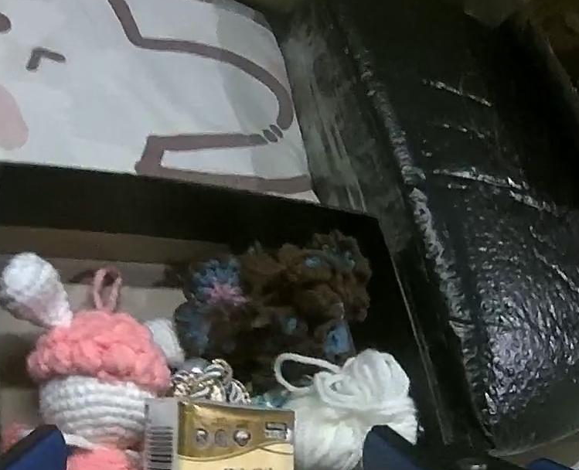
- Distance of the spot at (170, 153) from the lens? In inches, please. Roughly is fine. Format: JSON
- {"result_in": 13}
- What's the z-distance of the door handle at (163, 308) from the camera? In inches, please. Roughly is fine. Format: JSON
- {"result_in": null}
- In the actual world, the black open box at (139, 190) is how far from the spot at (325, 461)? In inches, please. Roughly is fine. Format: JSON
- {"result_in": 5}
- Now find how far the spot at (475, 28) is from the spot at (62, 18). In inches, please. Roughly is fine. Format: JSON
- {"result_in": 14}
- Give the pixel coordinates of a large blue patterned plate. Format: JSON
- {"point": null}
